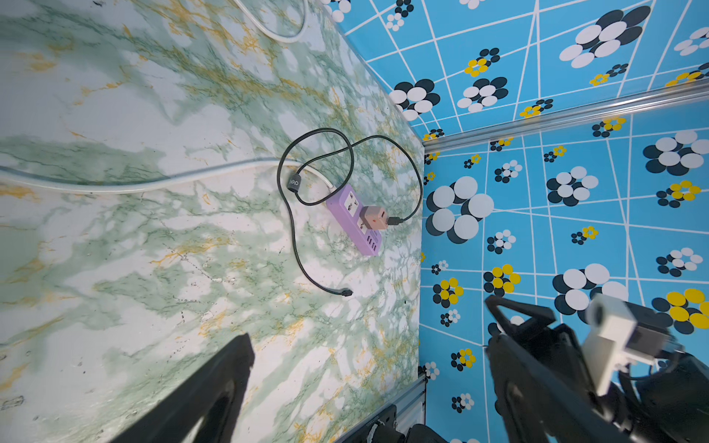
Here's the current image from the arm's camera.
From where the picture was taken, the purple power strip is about 44.2 cm away.
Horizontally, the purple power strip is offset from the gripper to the left.
